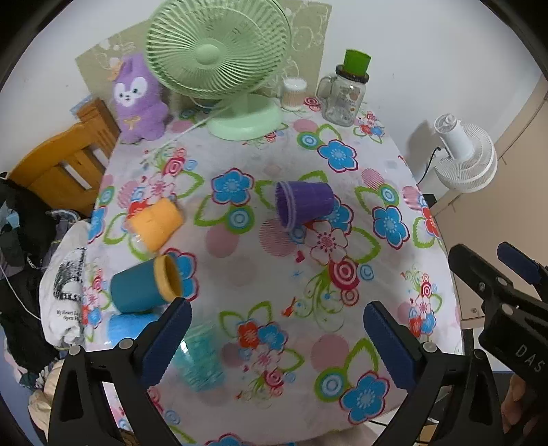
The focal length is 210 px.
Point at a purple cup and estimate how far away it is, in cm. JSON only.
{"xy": [303, 206], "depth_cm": 27.7}
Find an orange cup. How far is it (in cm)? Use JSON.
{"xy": [156, 223], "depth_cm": 26.6}
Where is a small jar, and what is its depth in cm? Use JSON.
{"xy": [293, 94], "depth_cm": 40.0}
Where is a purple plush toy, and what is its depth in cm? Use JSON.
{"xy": [139, 100], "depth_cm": 30.1}
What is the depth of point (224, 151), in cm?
38.6
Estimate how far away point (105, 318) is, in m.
0.26
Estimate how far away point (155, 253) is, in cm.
30.4
